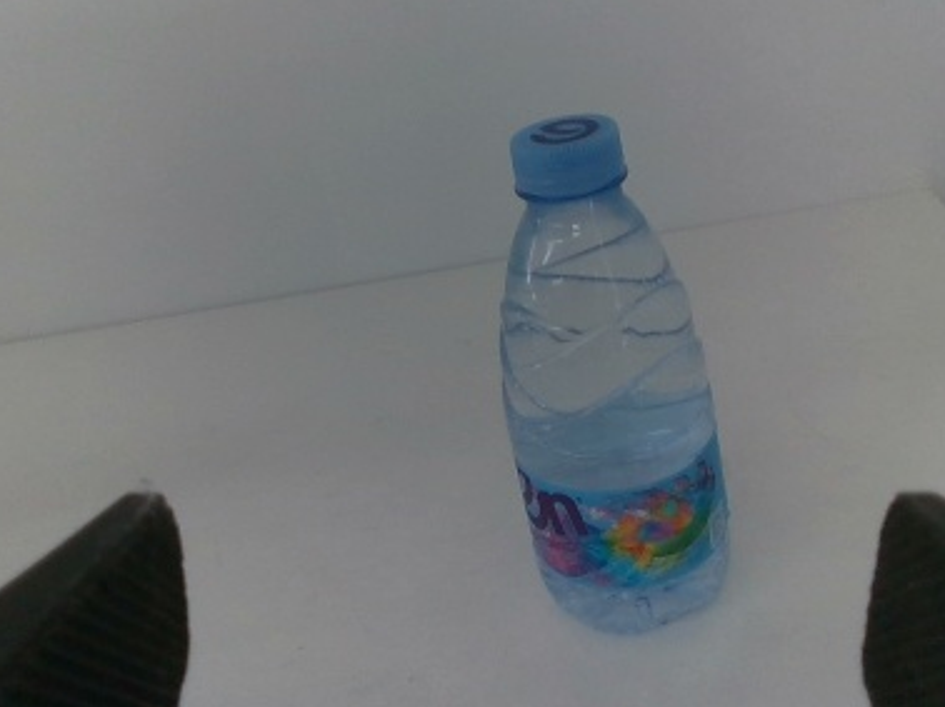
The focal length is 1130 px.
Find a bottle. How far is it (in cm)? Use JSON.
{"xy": [603, 368], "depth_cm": 33.1}
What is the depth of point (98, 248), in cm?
66.9
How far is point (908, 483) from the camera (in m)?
0.413
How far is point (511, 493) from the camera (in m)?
0.451
